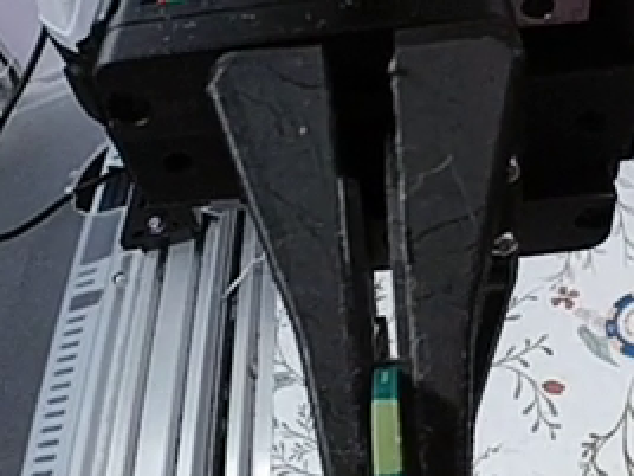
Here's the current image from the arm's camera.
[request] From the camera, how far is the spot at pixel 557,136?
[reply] 5.9 inches.
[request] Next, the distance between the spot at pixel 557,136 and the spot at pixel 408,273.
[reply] 2.3 inches.
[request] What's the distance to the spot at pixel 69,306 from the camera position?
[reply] 22.5 inches.
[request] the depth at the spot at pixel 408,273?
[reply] 4.3 inches.
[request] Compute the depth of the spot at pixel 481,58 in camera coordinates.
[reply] 4.5 inches.
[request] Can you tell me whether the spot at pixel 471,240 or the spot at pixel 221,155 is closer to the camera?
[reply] The spot at pixel 471,240.
